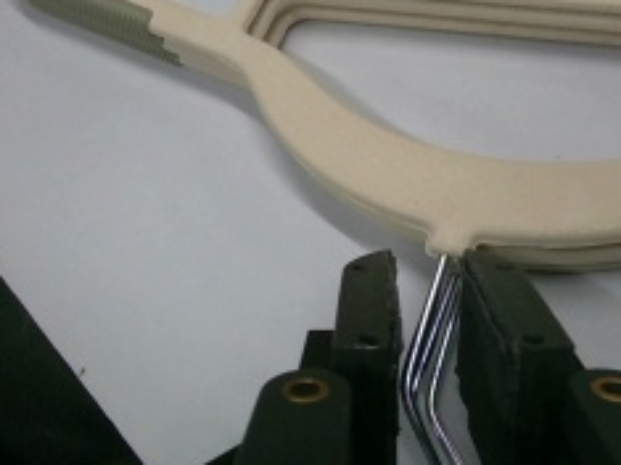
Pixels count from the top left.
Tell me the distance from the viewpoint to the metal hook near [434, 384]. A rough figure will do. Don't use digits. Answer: four inches
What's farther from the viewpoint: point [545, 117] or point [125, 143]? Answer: point [125, 143]
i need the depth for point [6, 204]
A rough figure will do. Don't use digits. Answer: seven inches
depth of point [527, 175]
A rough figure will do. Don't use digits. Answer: four inches
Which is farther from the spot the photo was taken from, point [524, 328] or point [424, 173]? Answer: point [424, 173]
